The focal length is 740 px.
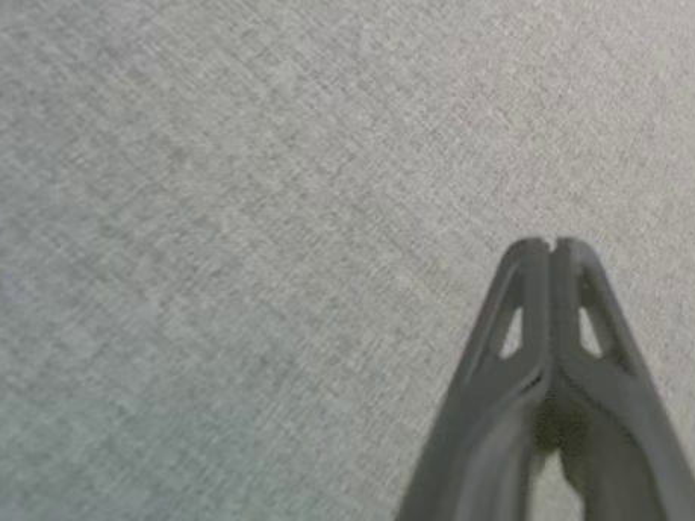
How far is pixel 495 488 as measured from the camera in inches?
2.64

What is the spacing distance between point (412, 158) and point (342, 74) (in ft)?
0.08

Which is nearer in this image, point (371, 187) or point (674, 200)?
point (371, 187)

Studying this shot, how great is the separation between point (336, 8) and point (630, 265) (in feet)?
0.34

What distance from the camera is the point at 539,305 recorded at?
0.09 meters

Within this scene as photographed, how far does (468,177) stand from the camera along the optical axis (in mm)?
178

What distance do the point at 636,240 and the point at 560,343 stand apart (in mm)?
138

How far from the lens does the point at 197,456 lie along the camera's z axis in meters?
0.13

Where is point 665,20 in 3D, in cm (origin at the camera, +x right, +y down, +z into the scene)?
(12.5, -9.7, 27.2)

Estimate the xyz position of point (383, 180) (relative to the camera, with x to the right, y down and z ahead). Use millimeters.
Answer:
(8, -18, 166)

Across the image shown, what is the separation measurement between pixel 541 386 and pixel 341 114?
0.341ft

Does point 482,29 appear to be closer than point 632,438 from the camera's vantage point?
No

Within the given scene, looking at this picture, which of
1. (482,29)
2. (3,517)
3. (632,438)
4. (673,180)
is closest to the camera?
(632,438)

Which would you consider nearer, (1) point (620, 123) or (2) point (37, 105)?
(2) point (37, 105)

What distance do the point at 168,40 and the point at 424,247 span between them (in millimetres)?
66

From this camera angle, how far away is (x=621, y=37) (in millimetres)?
244

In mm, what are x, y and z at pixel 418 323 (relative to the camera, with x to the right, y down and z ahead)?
(15, 13, 158)

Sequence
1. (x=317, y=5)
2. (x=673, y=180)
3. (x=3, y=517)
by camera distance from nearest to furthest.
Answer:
(x=3, y=517) < (x=317, y=5) < (x=673, y=180)

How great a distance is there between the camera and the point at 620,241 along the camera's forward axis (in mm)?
198

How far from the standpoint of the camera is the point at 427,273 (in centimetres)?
16.3

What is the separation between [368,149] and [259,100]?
0.03 m

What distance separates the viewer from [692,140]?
242 millimetres

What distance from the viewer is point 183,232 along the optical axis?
0.467ft
